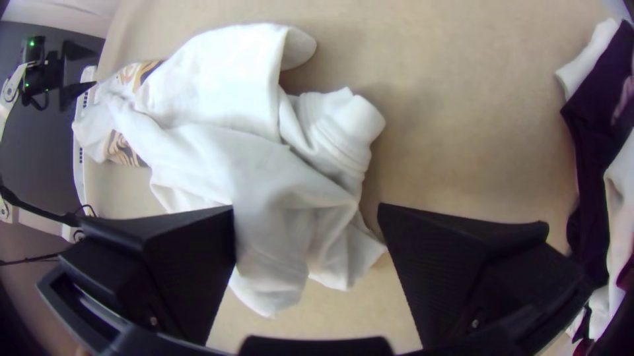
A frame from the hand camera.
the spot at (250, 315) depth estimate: 196 mm.
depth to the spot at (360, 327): 153 mm.
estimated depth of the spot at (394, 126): 145 mm.
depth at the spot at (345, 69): 156 mm.
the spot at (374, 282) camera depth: 150 mm.
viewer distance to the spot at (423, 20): 133 mm.
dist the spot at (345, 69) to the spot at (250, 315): 264 mm.
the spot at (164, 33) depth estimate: 244 mm.
